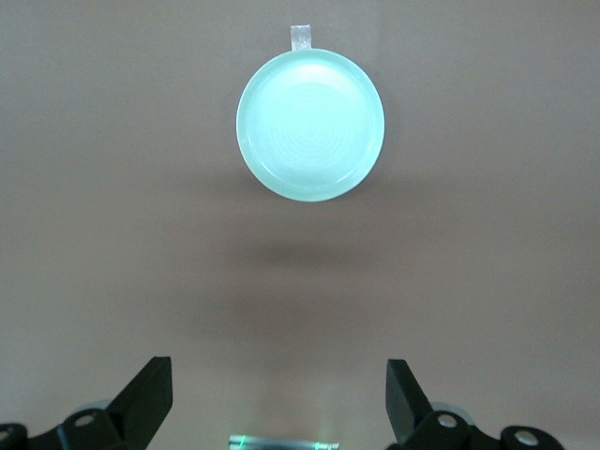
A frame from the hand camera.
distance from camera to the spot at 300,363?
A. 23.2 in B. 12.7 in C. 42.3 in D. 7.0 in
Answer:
A
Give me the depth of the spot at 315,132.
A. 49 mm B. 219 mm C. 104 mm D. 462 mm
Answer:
D
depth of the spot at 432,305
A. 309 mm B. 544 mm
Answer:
B
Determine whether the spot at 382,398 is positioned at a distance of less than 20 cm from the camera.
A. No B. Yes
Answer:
A
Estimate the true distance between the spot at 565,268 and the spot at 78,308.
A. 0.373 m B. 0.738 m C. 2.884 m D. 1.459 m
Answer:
B
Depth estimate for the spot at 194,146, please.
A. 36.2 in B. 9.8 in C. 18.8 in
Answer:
C
